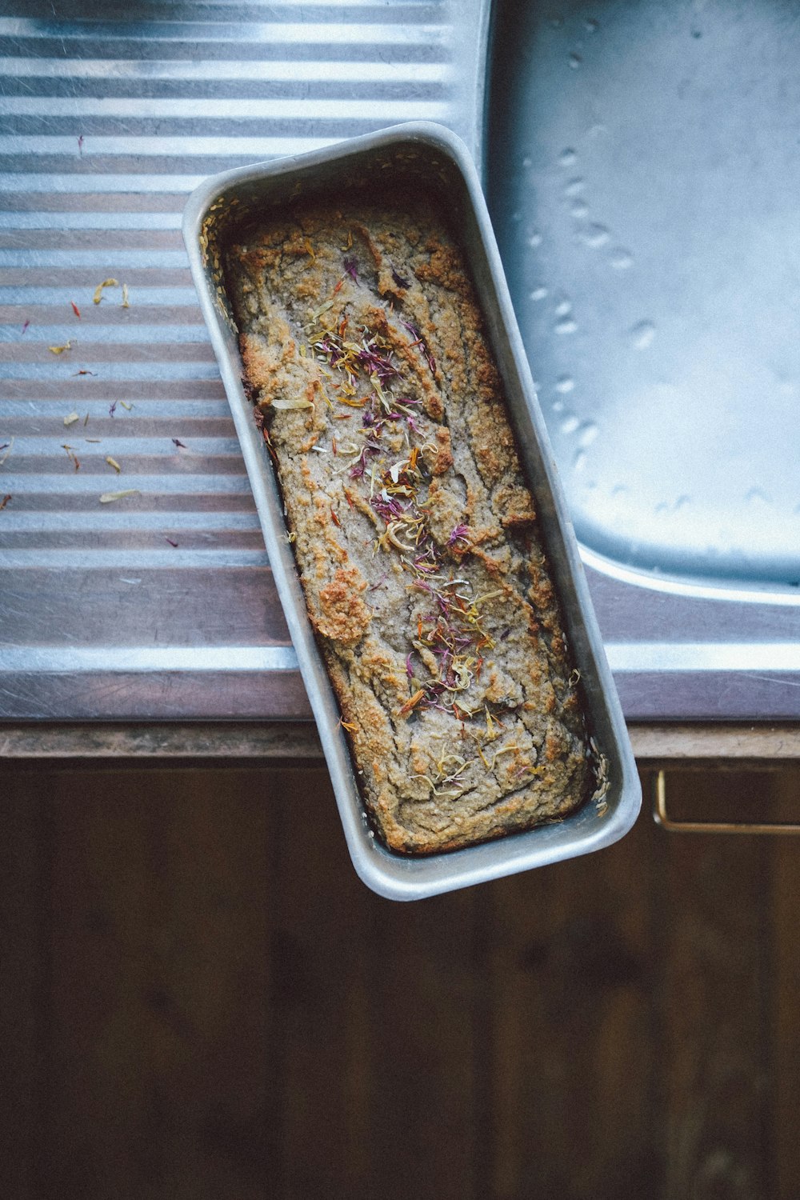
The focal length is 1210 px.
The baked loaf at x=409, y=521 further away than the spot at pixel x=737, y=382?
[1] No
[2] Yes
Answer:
[1]
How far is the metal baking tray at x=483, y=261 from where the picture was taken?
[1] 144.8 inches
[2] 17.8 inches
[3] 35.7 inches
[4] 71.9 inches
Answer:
[2]
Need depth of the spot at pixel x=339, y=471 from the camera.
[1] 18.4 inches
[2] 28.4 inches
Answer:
[1]
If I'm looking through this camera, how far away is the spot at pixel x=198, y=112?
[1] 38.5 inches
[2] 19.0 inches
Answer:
[2]
